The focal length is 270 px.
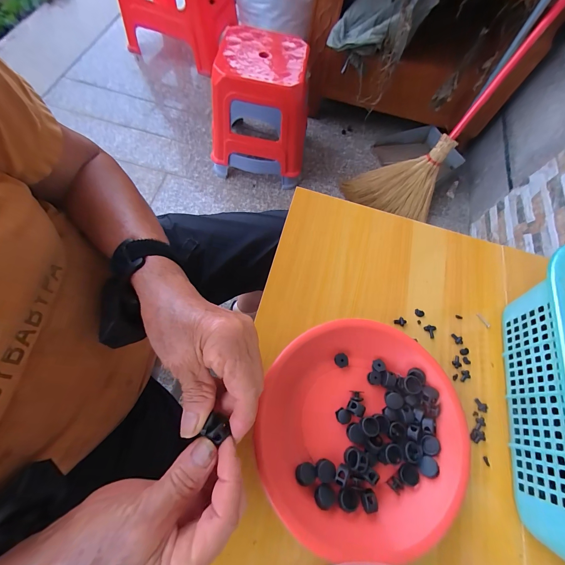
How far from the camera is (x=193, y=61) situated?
4.002ft

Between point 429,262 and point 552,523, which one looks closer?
point 552,523

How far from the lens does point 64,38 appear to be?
3.860 feet

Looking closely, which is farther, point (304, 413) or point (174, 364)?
point (304, 413)

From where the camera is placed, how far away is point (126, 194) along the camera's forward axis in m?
0.273

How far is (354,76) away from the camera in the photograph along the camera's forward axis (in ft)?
3.212

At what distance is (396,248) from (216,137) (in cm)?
74.4

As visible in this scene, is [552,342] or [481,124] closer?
[552,342]

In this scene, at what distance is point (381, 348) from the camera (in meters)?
0.284

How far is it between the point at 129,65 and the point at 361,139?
0.983 meters

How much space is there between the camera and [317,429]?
26.6 centimetres

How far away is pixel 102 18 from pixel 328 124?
3.331 feet

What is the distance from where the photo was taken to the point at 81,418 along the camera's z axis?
0.837 feet

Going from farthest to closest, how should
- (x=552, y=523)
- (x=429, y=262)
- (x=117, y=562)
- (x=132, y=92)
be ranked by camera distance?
1. (x=132, y=92)
2. (x=429, y=262)
3. (x=552, y=523)
4. (x=117, y=562)

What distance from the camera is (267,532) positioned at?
0.227m

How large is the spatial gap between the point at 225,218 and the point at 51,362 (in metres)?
0.271

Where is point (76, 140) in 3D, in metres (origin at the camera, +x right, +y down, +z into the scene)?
(-0.193, -0.133, 0.267)

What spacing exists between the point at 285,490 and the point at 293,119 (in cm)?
88.1

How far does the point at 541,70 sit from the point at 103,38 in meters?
1.619

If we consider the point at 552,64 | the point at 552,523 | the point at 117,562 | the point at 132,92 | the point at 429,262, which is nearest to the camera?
the point at 117,562

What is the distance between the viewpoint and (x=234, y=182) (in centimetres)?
99.3

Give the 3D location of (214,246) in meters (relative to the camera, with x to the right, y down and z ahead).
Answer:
(-0.096, -0.051, 0.395)

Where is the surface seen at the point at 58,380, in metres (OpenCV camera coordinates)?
(-0.189, 0.084, 0.235)
